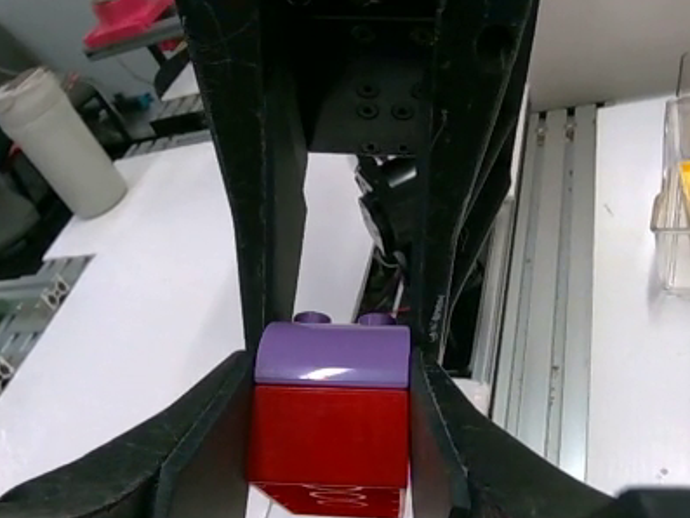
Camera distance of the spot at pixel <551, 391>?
19 inches
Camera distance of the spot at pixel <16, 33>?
107 inches
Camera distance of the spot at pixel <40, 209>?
86 inches
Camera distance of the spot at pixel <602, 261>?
21 inches
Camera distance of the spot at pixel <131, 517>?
3 inches
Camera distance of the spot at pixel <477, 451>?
3 inches
